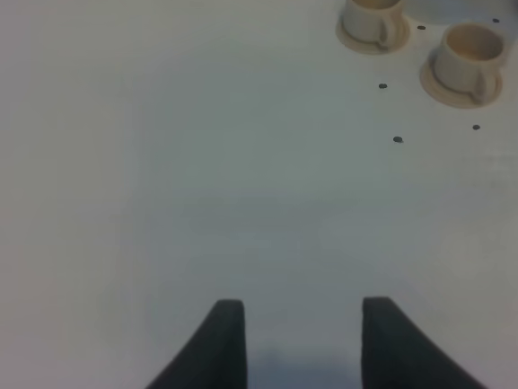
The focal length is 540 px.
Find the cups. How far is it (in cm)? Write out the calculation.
Location: (373, 11)
Edge pixels: (345, 4), (400, 18)
Apparent size = √((400 - 345)² + (18 - 4)²) = 57 px
Actual size ≈ 4.9 cm
Depth = focal length × actual size / apparent size = 540 × 4.9 / 57 = 46.4 cm
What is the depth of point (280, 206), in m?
0.381
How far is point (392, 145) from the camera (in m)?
0.413
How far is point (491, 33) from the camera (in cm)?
43.3
